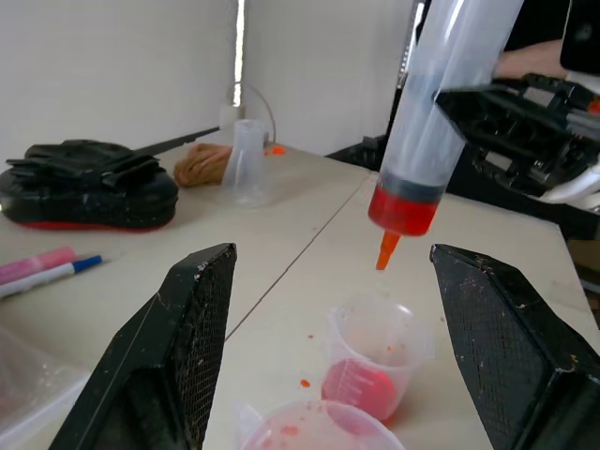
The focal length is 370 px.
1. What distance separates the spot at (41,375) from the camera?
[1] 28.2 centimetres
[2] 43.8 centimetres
[1] 28.2 centimetres
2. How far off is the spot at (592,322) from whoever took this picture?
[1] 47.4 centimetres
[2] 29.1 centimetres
[1] 47.4 centimetres
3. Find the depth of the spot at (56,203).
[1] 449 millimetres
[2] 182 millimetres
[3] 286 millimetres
[1] 449 millimetres
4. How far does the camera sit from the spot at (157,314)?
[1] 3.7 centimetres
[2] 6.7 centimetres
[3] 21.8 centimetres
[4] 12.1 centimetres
[2] 6.7 centimetres
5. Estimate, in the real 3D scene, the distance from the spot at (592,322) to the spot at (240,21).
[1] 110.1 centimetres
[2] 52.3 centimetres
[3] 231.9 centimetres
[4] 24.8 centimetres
[1] 110.1 centimetres
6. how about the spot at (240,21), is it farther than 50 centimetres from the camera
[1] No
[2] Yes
[2] Yes
